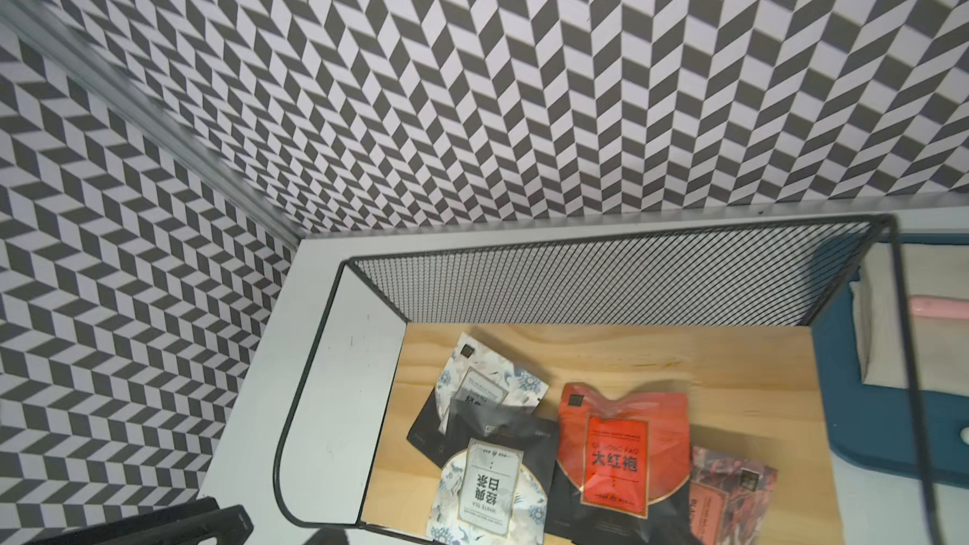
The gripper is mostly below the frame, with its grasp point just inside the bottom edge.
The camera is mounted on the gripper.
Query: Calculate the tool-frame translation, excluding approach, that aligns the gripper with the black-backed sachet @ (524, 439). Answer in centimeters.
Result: right 3.6 centimetres; down 8.2 centimetres
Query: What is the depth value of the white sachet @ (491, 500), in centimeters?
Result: approximately 23.6 centimetres
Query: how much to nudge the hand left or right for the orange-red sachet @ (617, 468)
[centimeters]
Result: right 8.7 centimetres
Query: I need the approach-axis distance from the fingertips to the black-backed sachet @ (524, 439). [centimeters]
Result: approximately 12.2 centimetres
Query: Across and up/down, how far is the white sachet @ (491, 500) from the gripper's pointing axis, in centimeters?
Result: right 1.4 centimetres; down 11.1 centimetres
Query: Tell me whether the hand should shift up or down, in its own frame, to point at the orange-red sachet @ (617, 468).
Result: down
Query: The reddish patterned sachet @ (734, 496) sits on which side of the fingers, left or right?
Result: right
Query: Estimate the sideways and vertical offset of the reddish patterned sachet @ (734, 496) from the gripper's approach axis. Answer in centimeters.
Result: right 14.1 centimetres; down 7.4 centimetres
